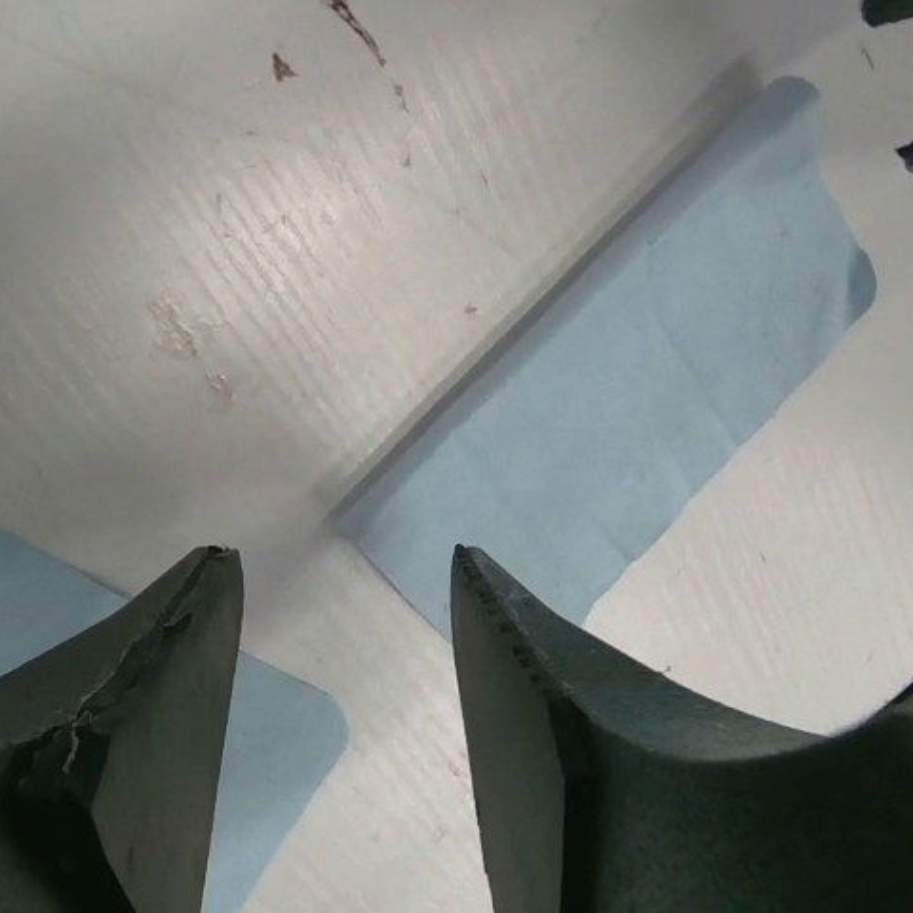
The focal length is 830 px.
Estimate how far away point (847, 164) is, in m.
0.197
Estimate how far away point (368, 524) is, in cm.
17.7
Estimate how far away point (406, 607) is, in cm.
18.5
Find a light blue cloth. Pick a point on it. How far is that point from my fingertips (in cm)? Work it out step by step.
Where the fingertips would meet: pixel (343, 566), depth ≈ 14.9 cm
Light blue cloth: pixel (550, 474), depth ≈ 18.9 cm
Ahead = object depth - fingertip depth = 18.9 - 14.9 = 4.0 cm
Right of the fingertips ≈ 4.7 cm
Down from the fingertips ≈ -1.6 cm
Distance = √(ahead² + right² + down²) = √(4.0² + 4.7² + (-1.6)²) = 6.4 cm
